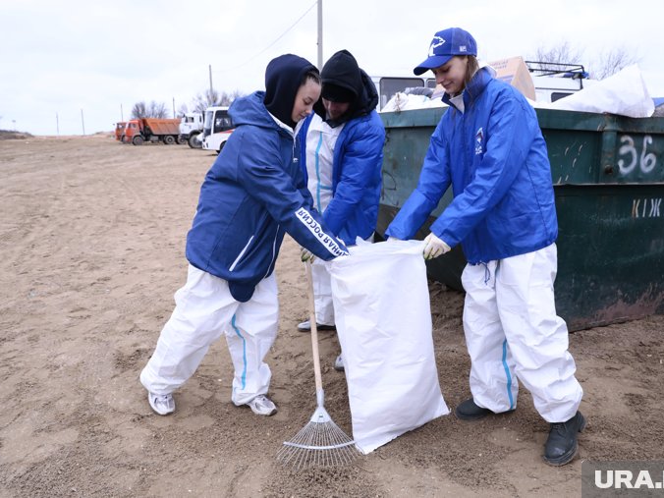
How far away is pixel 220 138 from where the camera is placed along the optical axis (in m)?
21.8

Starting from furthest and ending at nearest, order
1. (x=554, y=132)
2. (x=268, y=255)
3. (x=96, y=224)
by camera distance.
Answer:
(x=96, y=224)
(x=554, y=132)
(x=268, y=255)

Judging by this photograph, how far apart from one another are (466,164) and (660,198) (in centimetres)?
198

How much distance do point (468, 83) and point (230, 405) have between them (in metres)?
1.99

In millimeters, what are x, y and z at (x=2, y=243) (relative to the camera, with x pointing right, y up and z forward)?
(-3829, 69, 6592)

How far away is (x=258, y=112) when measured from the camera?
242cm

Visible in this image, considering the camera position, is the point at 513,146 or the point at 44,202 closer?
the point at 513,146

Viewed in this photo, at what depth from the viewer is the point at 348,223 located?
3214 millimetres

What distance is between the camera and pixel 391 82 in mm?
9788

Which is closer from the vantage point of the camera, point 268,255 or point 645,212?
point 268,255

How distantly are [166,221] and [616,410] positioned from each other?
22.1ft

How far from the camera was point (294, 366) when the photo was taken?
11.4 ft

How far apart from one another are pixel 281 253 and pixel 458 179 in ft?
13.2

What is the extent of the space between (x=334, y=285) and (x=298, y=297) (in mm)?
2339

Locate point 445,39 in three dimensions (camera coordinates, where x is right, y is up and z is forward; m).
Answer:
(0.46, 0.86, 2.29)

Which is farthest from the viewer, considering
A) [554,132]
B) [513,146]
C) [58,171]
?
[58,171]

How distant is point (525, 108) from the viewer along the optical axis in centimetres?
231

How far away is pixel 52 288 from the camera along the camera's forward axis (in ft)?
16.1

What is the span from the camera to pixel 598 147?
3.34 metres

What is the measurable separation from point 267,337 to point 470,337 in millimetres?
983

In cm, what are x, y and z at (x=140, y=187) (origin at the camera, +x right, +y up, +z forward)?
(-417, 135, 1234)

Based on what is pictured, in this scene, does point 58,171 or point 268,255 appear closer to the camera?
point 268,255

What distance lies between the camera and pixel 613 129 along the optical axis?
3336mm
